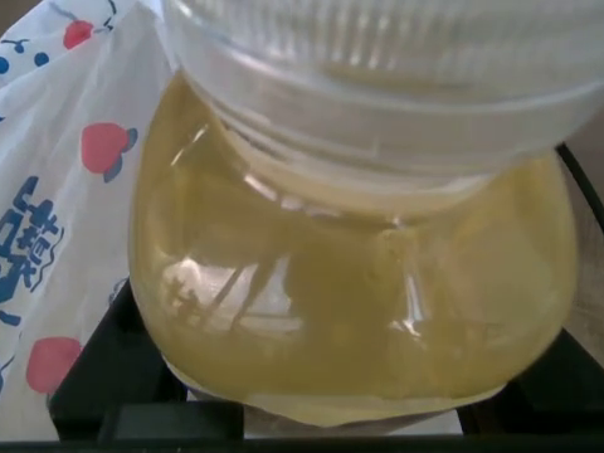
**Question:** Depth reading at the spot at (x=22, y=354)? Use cm. Roughly is fine.
**Answer:** 15

**Question:** Give the depth of the spot at (x=19, y=259) relative to the camera. Use cm. Roughly is fine.
**Answer:** 15

**Question:** Which lies at a shorter distance from the camera: the spot at (x=27, y=397) or the spot at (x=107, y=128)?
**Answer:** spot at (x=27, y=397)

**Question:** farther from camera: the spot at (x=599, y=266) or the spot at (x=35, y=55)?
**Answer:** spot at (x=599, y=266)

